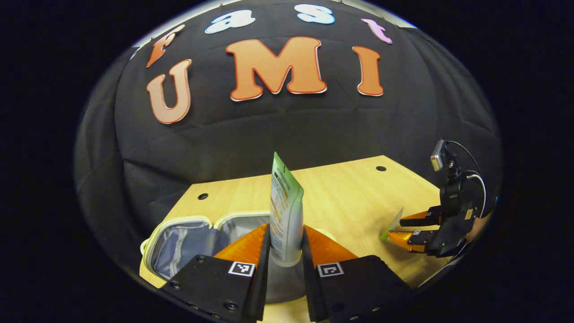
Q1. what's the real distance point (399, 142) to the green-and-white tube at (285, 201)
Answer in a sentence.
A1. It comes to 0.879 metres.

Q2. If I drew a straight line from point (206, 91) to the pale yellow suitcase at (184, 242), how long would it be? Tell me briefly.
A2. Around 0.619 metres.

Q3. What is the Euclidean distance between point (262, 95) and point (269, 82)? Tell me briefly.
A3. Straight line: 0.064 metres.

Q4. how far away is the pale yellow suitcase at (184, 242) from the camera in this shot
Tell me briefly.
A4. Roughly 0.283 metres.

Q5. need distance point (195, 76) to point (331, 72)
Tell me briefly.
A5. Approximately 0.562 metres.

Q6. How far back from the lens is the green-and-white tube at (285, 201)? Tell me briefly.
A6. Close to 0.104 metres.

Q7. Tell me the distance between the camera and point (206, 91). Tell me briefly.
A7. Somewhere near 0.441 metres.

